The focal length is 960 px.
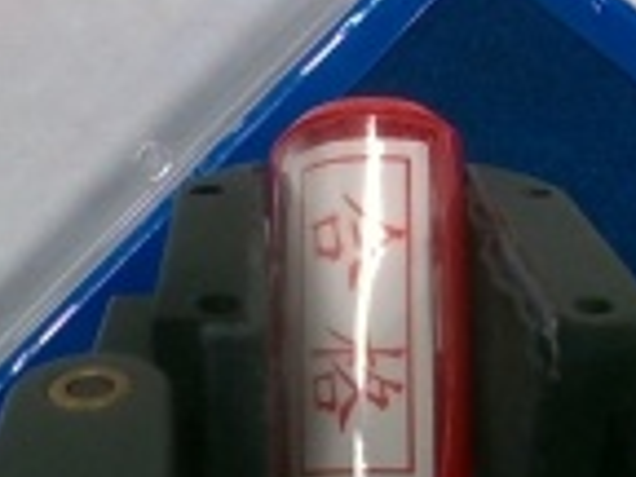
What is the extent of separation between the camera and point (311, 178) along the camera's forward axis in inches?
4.24

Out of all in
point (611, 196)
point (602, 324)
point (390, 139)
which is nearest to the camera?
point (602, 324)

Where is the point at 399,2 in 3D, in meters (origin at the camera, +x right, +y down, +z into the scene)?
(0.012, -0.036, 0.152)

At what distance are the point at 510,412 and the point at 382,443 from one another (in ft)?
0.048

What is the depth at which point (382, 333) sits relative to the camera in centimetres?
10.1

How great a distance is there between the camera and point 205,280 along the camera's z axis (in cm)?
9.0

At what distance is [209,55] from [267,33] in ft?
0.035

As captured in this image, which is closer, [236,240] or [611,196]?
[236,240]

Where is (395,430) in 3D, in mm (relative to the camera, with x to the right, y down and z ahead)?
(8, 20, 99)

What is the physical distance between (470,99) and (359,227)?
5.3 centimetres

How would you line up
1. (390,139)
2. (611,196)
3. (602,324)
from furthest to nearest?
(611,196) → (390,139) → (602,324)

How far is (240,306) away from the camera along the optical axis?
0.086 metres

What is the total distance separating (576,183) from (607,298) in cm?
6.2

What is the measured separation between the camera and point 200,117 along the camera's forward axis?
0.165 metres

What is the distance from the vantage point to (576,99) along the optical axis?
14.9 cm

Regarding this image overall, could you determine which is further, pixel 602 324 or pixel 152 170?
pixel 152 170

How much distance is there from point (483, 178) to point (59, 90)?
0.281 ft

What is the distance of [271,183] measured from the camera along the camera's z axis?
0.114m

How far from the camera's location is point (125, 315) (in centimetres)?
9.6

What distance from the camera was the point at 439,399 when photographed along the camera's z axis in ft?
0.333

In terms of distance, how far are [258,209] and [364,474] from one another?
3.1cm

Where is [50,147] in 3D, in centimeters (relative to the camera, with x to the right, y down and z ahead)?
(-4.5, -1.5, 16.5)

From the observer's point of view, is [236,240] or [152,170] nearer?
[236,240]
